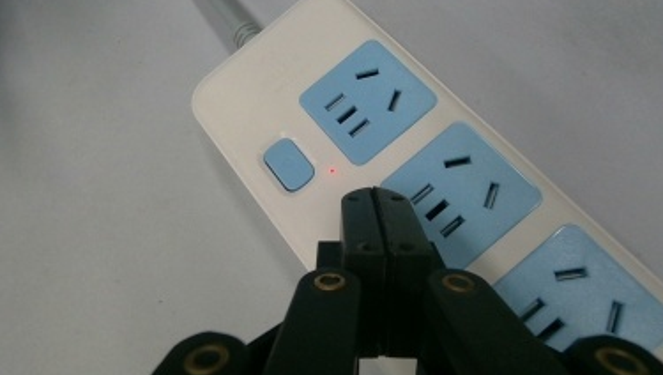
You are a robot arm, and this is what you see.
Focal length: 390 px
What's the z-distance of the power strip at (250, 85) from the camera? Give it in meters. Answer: 0.137 meters or so.
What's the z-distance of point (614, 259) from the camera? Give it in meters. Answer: 0.099 meters or so.
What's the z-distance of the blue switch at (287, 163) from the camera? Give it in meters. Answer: 0.126 meters or so.
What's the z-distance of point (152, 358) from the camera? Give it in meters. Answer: 0.146 meters or so.
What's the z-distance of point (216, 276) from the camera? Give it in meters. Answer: 0.150 meters or so.
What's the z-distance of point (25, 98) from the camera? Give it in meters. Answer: 0.200 meters or so.
